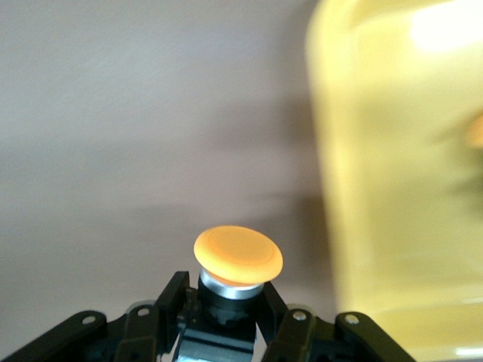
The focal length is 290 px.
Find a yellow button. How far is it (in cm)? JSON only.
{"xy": [237, 254], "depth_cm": 12.1}
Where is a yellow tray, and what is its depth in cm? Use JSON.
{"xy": [396, 64], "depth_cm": 18.2}
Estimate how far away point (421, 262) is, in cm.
22.2
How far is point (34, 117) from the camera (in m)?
0.206
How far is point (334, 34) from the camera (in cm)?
17.6
